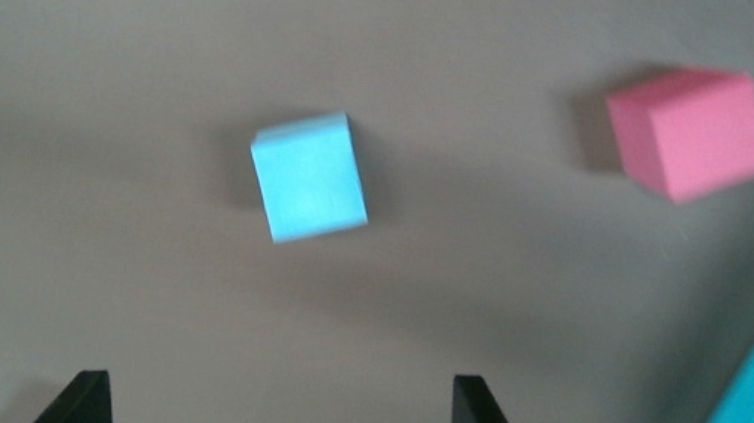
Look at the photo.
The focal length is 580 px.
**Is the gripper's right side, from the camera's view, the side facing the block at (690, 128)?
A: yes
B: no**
A

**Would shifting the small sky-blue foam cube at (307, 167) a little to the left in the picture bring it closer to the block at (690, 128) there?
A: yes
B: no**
B

